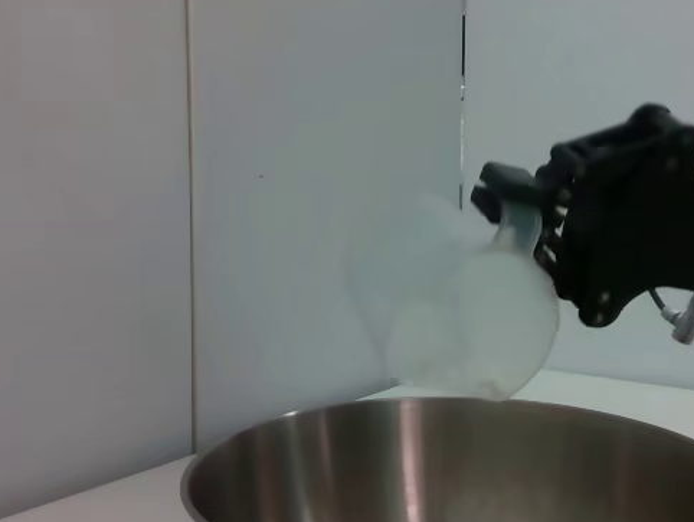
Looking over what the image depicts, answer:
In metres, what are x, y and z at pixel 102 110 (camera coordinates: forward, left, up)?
(0.594, 0.162, 0.100)

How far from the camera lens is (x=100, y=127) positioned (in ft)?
1.947

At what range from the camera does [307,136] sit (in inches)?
29.81

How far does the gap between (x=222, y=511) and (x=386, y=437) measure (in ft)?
0.343

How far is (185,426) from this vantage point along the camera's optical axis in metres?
0.665

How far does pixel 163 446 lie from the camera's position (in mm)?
649

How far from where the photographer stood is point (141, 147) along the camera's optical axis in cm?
62.0

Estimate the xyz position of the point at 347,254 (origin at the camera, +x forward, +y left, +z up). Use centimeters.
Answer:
(81.0, -0.1, 0.6)

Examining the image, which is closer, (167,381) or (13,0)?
(13,0)

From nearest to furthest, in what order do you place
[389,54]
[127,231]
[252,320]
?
[127,231], [252,320], [389,54]

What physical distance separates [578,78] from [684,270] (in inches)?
20.72

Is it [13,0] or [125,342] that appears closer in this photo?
[13,0]

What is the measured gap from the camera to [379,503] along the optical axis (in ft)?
1.393

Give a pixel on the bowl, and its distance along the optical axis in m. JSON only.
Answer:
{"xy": [470, 492], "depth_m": 0.432}

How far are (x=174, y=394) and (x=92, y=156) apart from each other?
0.606ft

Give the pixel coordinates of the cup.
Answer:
(470,320)

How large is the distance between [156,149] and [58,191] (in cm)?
8.4

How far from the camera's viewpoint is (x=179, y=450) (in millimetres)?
662

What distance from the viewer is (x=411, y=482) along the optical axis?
1.420 feet
